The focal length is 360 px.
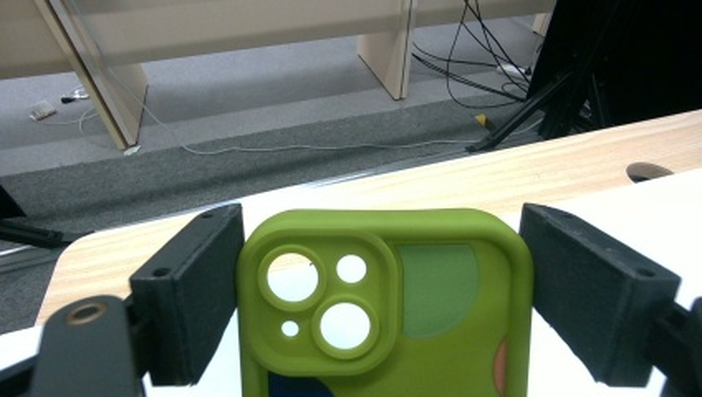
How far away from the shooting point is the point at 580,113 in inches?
51.96

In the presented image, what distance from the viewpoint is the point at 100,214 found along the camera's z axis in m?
1.210

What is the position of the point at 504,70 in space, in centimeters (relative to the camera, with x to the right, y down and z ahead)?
(77.8, -65.6, 181.9)

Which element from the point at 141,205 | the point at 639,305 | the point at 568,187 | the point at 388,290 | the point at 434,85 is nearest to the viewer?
the point at 639,305

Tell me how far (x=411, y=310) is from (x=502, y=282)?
2.4cm

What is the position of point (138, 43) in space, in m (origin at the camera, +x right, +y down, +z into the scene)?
(-0.720, -0.527, 1.208)

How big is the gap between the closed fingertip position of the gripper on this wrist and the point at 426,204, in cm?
22.5

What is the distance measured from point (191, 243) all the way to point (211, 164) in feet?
4.596

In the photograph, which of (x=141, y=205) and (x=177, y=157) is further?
(x=177, y=157)

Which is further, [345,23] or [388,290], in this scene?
[345,23]

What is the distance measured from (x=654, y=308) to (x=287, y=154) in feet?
4.586

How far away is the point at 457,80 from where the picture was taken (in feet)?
5.912

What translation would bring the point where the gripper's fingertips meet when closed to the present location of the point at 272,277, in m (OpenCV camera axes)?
(-0.064, 0.047, 0.136)

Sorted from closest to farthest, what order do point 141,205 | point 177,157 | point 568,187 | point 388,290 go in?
point 388,290 < point 568,187 < point 141,205 < point 177,157

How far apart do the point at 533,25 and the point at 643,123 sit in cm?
214.5

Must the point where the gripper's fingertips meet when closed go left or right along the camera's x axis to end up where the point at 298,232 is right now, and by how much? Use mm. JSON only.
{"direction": "left", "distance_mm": 22}

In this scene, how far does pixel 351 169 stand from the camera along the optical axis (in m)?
1.351

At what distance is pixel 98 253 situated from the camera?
0.291 meters

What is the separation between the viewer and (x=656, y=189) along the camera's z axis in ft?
1.040

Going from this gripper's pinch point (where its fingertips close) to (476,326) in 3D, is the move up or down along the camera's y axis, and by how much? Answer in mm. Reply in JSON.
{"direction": "down", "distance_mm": 25}

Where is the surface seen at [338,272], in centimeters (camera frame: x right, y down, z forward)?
(-0.3, 1.8, 8.9)

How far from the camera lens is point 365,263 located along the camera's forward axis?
0.290 feet

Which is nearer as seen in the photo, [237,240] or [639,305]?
[639,305]

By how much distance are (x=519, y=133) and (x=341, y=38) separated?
1280 millimetres

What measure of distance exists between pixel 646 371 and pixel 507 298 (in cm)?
2.9

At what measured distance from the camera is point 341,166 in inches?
53.76

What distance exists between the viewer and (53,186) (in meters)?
1.297
